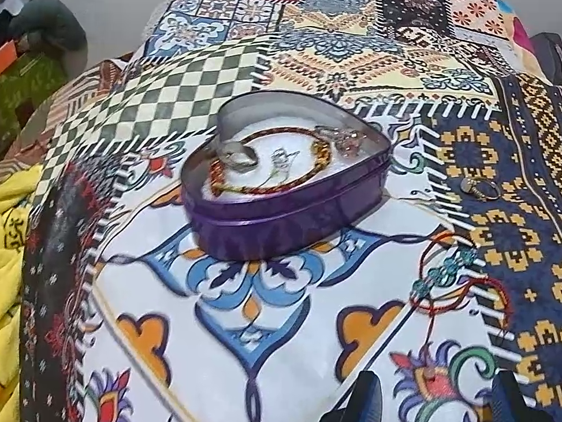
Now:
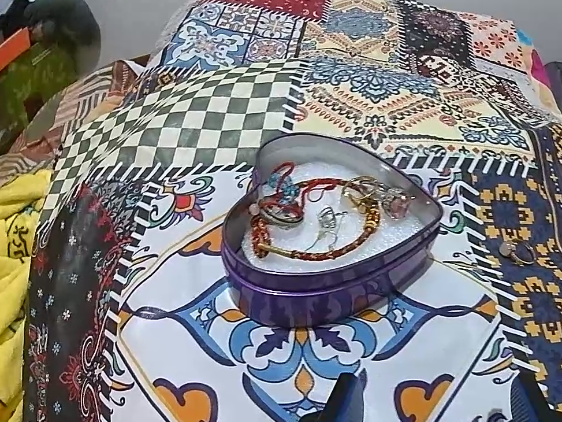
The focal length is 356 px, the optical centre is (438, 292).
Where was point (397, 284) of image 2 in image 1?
[351, 218]
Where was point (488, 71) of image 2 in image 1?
[468, 39]
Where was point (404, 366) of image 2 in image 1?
[349, 292]
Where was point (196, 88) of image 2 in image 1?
[172, 67]
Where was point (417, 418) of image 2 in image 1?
[361, 344]
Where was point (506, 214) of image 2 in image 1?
[468, 154]
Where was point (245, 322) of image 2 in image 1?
[203, 260]
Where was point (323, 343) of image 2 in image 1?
[272, 273]
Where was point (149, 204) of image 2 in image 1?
[127, 171]
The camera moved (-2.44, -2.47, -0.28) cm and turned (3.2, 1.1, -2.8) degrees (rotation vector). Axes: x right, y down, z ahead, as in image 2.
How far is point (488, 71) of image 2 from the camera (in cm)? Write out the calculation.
In image 1: (468, 39)
Lens distortion: too large to triangulate
Depth by eye ≈ 56.0 cm
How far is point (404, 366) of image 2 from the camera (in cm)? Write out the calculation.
In image 1: (349, 292)
Lens distortion: small
Without the rotation = (349, 292) rotated by (-3.2, -1.1, 2.8) degrees = (341, 307)
Shift in x = 341 - 404 = -63 px
Pixels from centre = 341 - 438 = -97 px
Depth = (focal length × move right - pixels from centre × move ahead) / shift = (356 × (-2.44) - (-97) × (-0.28)) / (-63) = (-868.64 - 27.16) / (-63) = -895.8 / (-63) = 14.2 cm
